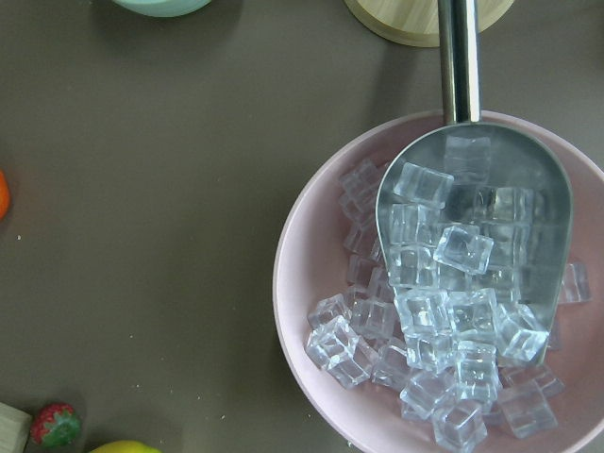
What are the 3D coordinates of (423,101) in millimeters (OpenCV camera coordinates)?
(94, -97, 343)

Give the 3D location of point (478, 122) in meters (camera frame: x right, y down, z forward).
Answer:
(0.088, -0.052, 0.221)

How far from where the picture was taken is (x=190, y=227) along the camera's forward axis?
1.170 feet

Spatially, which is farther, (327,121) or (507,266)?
(327,121)

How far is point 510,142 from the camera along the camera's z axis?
22.4 cm

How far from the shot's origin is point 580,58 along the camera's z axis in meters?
0.332

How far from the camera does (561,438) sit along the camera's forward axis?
9.06 inches

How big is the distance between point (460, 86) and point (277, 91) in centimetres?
17.4

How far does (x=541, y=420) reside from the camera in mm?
241

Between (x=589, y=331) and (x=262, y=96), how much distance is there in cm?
28.3

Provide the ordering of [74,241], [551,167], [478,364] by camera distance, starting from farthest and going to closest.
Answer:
[74,241]
[478,364]
[551,167]

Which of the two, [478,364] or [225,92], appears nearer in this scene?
[478,364]

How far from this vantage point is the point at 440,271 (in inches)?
9.69

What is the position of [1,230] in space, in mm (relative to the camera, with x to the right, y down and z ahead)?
(-260, 5, 375)

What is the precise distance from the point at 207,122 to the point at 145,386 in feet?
0.721

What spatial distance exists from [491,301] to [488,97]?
0.590ft

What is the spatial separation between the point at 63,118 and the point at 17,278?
0.143 meters

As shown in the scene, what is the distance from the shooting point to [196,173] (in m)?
0.360

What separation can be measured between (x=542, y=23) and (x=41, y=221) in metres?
0.439

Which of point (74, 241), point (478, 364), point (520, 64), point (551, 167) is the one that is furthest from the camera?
point (74, 241)

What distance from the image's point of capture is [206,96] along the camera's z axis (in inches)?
14.37

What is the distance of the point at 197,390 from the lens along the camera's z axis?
1.126 feet

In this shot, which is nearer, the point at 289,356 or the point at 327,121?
the point at 289,356
